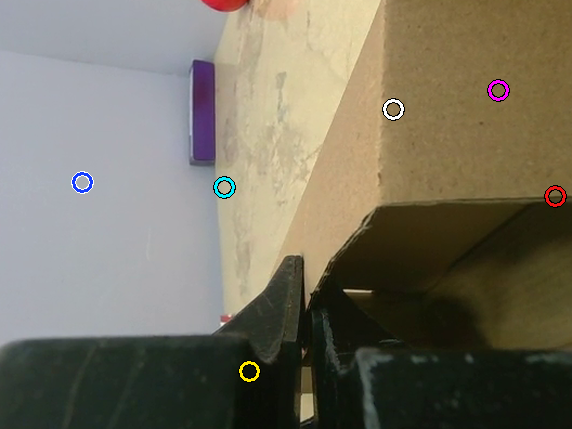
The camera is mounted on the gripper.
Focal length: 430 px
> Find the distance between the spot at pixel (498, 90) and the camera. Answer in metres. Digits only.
0.072
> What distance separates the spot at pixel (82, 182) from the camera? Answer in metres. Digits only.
0.749
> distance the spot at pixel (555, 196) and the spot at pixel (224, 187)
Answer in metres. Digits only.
0.678
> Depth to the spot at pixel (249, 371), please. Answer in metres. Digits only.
0.040
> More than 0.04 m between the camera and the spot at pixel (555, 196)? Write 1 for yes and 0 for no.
1
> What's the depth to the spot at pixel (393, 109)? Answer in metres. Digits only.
0.074
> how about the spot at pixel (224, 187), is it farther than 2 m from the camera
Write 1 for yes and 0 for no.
0
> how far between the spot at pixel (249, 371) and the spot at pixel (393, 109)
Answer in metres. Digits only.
0.053
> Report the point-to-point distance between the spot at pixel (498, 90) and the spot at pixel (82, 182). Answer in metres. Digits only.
0.779
